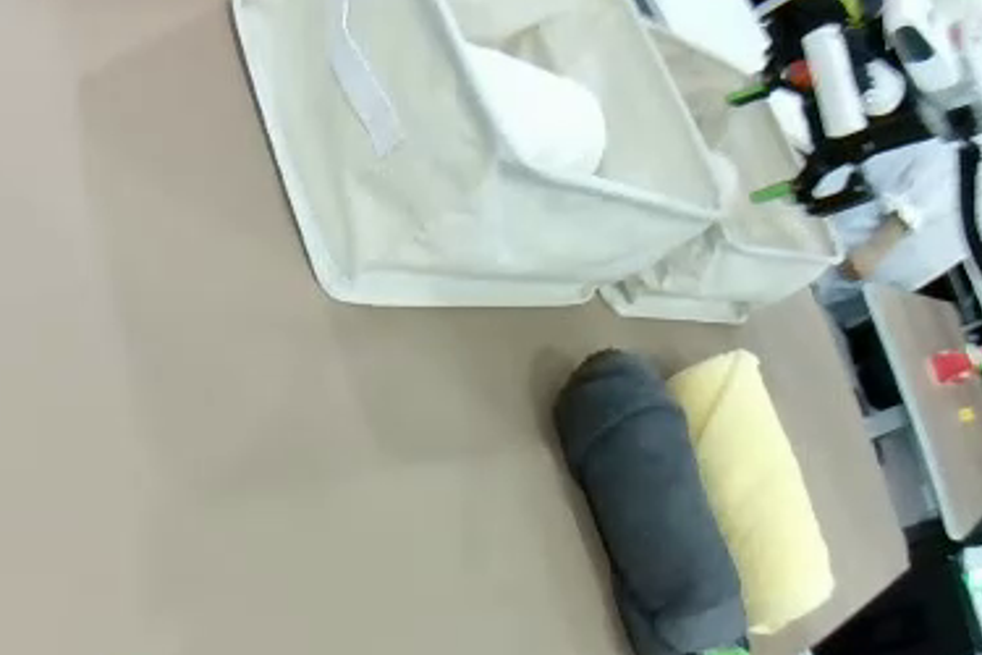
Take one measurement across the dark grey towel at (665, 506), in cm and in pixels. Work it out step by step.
Actual span ≈ 6.9 cm
Edge pixels: (598, 529), (702, 494)
Span in the image = √((702 - 598)² + (529 - 494)²) = 110 px
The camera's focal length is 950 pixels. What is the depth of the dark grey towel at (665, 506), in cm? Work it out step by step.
Distance from the camera = focal length · actual span / span in the image = 950 · 6.9 / 110 = 59.6 cm
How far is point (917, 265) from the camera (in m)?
2.384
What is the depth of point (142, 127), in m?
0.459
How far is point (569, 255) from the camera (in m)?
0.563
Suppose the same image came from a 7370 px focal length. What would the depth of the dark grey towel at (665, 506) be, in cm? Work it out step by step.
Distance from the camera = focal length · actual span / span in the image = 7370 · 6.9 / 110 = 462.3 cm
